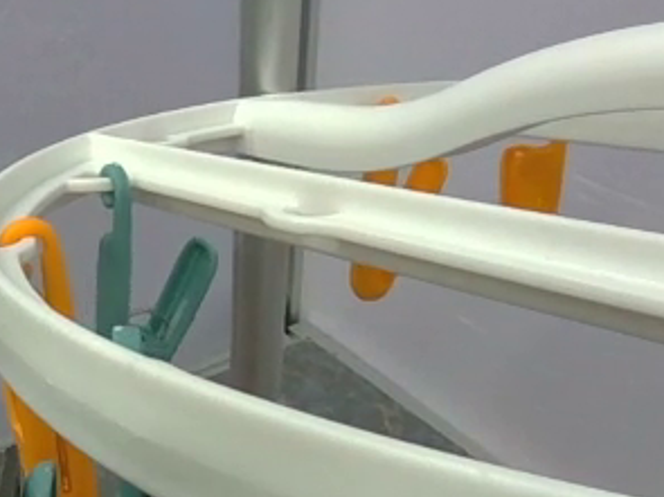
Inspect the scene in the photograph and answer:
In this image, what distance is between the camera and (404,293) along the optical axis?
87.6cm

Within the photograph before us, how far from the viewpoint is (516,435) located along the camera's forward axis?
81.1 cm

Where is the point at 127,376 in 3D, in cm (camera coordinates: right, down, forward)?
(-2.5, 1.6, 11.9)

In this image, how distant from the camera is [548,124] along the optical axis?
0.249 metres

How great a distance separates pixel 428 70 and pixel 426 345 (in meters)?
0.230

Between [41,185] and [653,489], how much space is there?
610 millimetres

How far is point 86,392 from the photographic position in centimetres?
12.3

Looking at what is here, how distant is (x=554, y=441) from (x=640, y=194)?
8.05 inches

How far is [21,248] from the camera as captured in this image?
0.569 feet

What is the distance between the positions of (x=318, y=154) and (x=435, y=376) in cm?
60.7

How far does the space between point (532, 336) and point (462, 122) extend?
1.778ft

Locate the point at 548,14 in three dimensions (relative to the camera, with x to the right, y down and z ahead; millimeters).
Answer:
(133, -149, 700)

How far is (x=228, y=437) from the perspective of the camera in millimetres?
108

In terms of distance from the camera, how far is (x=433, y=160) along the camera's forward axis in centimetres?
27.7

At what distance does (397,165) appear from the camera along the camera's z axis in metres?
0.273

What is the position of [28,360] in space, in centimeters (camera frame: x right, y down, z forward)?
(-4.3, 1.6, 13.4)

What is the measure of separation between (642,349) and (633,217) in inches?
3.55

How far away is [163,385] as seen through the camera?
0.380 feet
